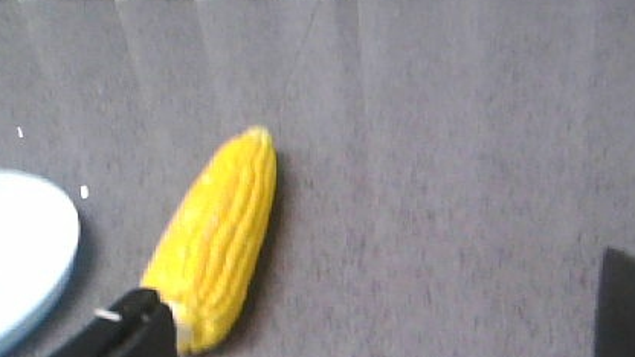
With the camera held level facing south, which way from centre lies the corn, west or east?

East.

If the left and right halves of the photo were swapped, would the corn end up in the right half?

Yes.

